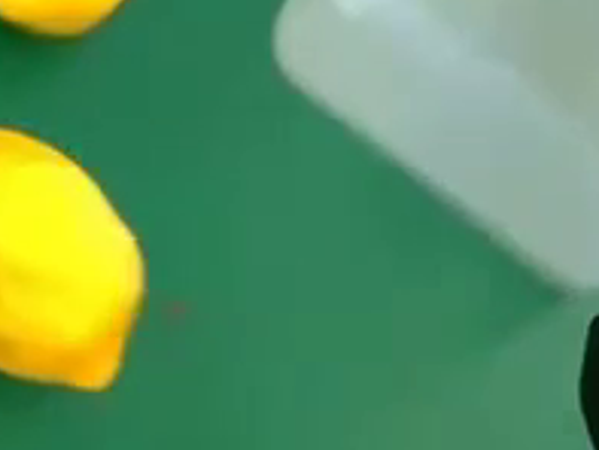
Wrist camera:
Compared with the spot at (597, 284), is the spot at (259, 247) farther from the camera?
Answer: No.
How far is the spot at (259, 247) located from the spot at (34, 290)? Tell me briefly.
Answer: Looks like 10.6cm.
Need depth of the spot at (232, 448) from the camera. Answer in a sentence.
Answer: I'd say 29.1cm.
